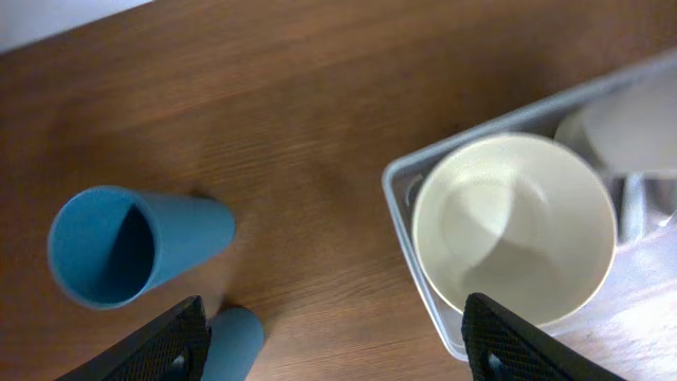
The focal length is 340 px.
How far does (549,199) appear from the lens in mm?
340

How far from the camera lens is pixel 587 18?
1.253 feet

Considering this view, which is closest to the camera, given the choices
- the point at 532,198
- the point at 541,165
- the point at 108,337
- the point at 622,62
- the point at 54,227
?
the point at 54,227

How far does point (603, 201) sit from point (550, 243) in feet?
0.226

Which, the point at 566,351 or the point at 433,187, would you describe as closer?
the point at 566,351

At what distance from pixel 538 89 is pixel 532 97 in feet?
0.039

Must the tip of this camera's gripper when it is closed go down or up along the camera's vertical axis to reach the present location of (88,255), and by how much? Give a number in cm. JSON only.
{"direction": "down", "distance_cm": 2.1}

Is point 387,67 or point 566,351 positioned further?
point 387,67

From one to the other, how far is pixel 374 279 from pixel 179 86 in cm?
34.2

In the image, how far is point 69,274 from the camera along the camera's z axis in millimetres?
267

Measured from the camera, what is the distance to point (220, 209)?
0.403m

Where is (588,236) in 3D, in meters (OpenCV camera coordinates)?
(0.227, 0.041, 0.309)

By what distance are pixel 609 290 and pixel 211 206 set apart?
1.483 ft

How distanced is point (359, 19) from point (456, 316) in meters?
0.345

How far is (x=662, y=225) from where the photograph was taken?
37.0 cm

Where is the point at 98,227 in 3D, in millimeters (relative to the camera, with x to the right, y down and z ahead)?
(-214, 32, 303)

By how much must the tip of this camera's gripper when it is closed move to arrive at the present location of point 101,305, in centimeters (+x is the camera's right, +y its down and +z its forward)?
(-18.0, 5.3, 16.3)

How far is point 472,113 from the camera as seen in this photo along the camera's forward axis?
39.4cm

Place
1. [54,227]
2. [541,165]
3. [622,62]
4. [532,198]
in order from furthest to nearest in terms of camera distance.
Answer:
1. [622,62]
2. [532,198]
3. [541,165]
4. [54,227]

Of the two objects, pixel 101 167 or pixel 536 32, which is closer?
pixel 536 32

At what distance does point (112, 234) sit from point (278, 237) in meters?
0.170

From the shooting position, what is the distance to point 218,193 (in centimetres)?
42.5

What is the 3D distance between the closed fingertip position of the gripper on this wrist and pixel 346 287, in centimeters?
32.2

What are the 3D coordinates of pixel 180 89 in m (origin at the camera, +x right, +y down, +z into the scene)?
(-0.201, -0.129, 0.433)

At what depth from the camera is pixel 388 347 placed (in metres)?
0.401

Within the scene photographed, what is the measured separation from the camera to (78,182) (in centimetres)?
44.6

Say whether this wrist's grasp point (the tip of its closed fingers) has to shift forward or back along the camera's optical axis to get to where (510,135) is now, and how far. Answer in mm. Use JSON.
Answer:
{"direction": "forward", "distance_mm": 201}
